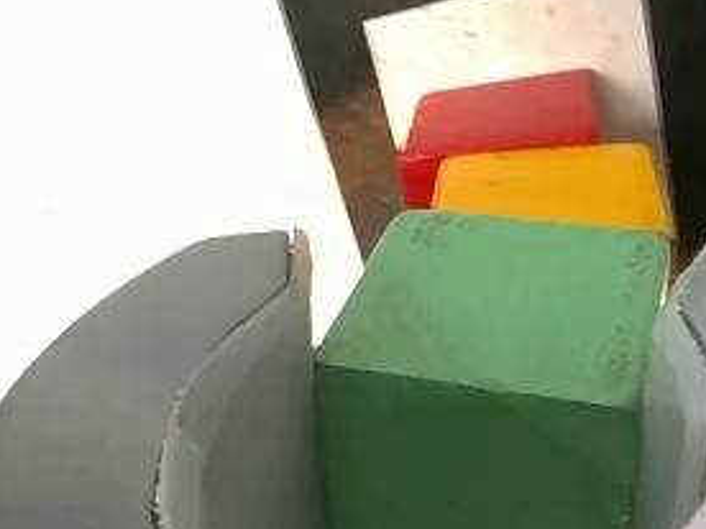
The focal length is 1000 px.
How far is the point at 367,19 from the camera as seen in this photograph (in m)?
0.24

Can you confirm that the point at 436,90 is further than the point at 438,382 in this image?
Yes

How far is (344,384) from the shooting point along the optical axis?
118 millimetres

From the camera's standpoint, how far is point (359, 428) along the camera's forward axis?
0.393 ft

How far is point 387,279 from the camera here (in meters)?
0.13

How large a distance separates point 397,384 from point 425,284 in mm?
19

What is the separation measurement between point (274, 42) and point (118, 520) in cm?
18.0

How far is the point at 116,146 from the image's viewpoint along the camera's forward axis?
0.26 m

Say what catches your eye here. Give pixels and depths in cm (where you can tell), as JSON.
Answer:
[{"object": "red cube", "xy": [500, 118], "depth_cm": 21.9}, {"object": "yellow cube", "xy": [556, 185]}, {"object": "green cube", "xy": [484, 412], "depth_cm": 11.4}]

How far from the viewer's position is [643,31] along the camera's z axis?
227 millimetres

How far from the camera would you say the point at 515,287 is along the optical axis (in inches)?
5.06

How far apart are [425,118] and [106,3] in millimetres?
83

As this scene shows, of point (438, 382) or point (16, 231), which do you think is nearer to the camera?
point (438, 382)

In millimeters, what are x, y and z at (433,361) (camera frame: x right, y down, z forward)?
(9, 12, 117)

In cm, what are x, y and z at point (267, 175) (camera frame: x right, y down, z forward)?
(-2.2, -2.3, 25.8)

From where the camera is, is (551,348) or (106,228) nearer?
(551,348)

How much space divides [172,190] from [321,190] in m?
0.04

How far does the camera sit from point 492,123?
0.714 feet
